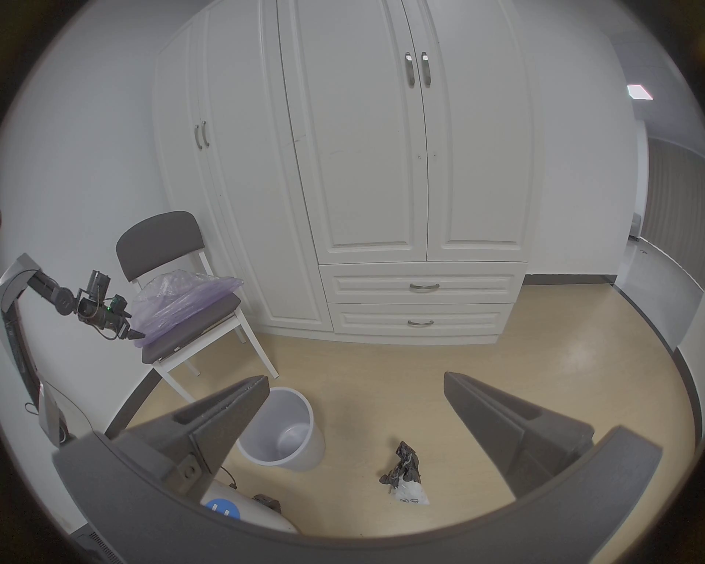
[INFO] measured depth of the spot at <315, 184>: 56.9cm.
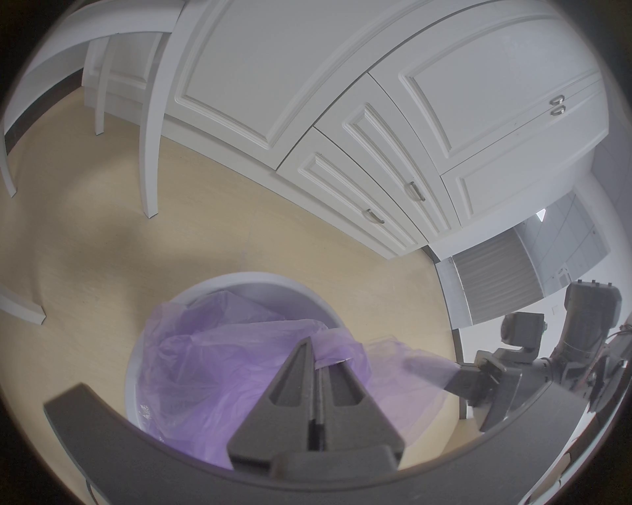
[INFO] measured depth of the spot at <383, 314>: 72.0cm.
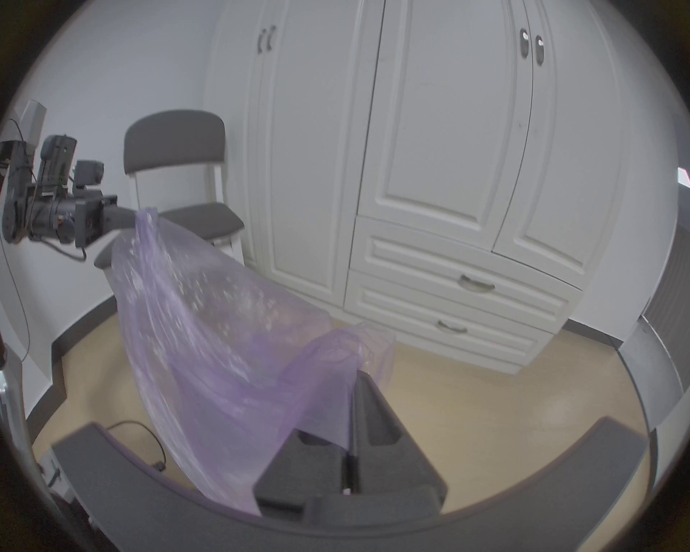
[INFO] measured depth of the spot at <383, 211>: 49.9cm.
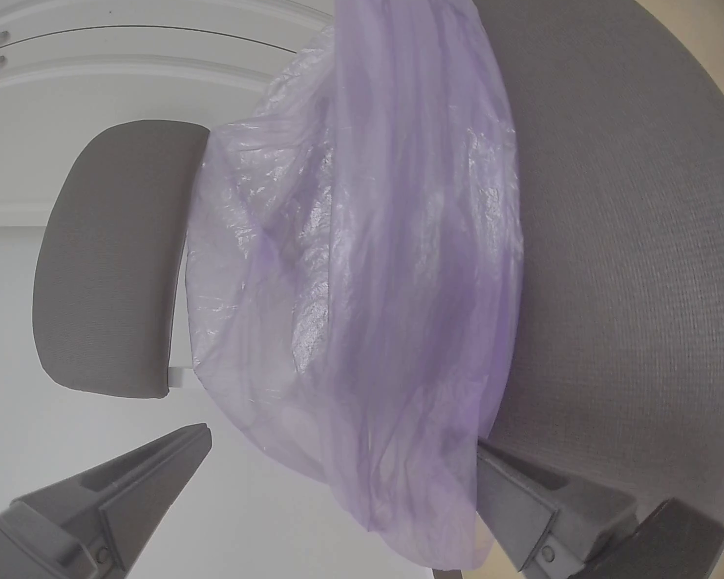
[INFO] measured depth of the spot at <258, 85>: 31.9cm.
